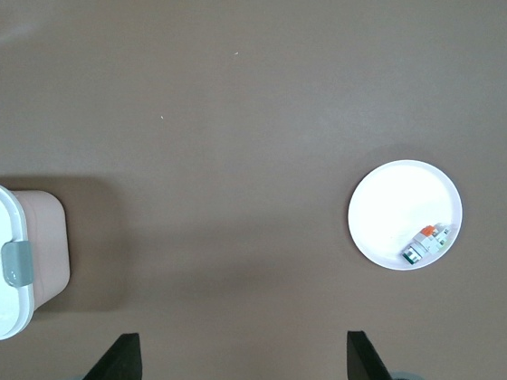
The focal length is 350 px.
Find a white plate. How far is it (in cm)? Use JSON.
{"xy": [406, 195], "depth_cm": 58.4}
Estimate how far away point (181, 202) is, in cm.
62.4
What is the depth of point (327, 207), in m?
0.604
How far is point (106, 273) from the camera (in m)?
0.654
